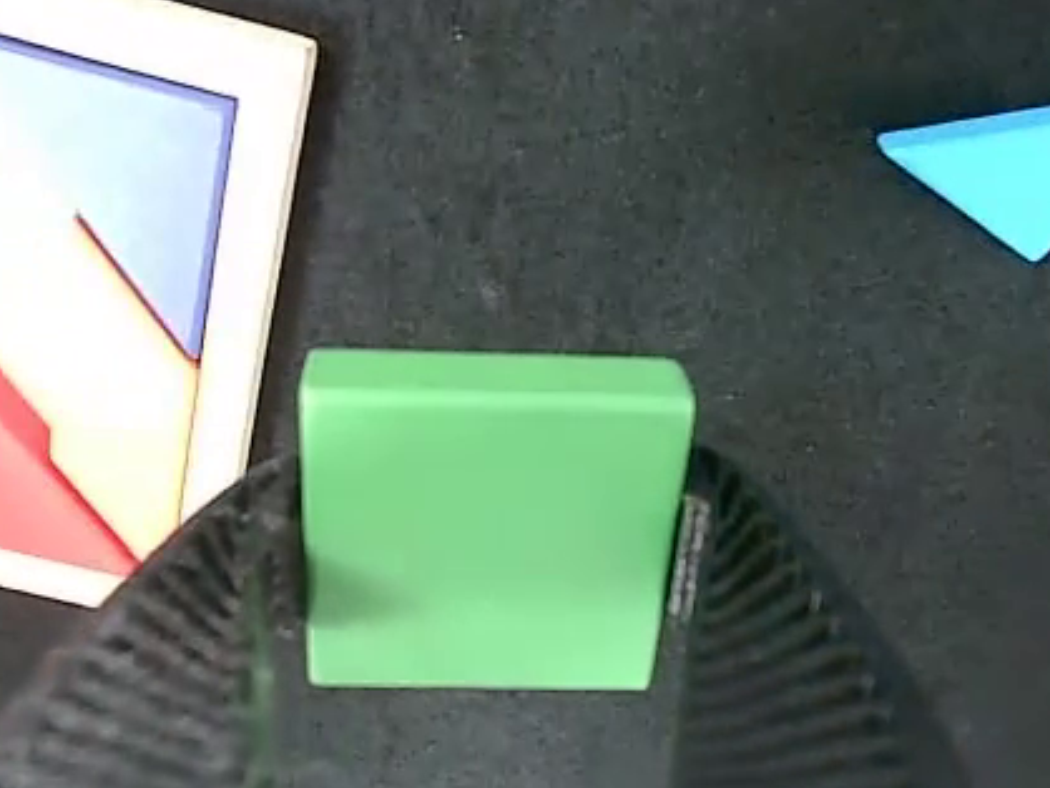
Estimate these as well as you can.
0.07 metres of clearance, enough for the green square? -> yes
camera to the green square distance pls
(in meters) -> 0.118 metres
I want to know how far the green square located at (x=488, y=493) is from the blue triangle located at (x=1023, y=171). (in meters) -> 0.116 metres
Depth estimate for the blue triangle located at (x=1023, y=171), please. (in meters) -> 0.184 metres
